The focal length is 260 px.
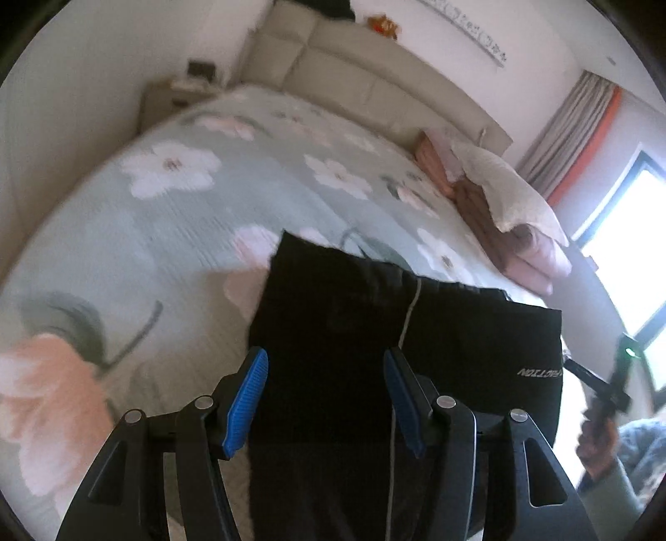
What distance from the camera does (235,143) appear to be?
0.455 metres

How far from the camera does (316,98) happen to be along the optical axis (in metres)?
1.123

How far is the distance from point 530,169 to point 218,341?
245.8 cm

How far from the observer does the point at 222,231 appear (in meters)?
0.292

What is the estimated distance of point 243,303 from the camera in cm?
25.6

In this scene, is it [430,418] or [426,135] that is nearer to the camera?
[430,418]

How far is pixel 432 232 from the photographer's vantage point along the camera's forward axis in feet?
2.060

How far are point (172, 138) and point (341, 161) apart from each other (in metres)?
0.452

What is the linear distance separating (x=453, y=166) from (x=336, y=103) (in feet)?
2.320

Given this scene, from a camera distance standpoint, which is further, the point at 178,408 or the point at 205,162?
the point at 205,162

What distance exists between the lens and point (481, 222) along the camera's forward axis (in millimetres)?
902

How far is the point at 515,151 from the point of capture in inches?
60.11

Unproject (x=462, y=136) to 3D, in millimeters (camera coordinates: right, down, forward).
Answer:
(901, -974, 1343)

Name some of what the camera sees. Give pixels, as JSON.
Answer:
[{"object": "window", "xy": [637, 249]}, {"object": "black garment", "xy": [374, 333]}]

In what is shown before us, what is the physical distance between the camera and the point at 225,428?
0.062m

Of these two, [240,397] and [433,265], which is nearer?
[240,397]

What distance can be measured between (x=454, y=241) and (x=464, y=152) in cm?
73.6

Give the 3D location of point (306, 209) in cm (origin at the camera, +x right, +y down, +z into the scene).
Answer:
(-3.6, -11.8, 41.0)
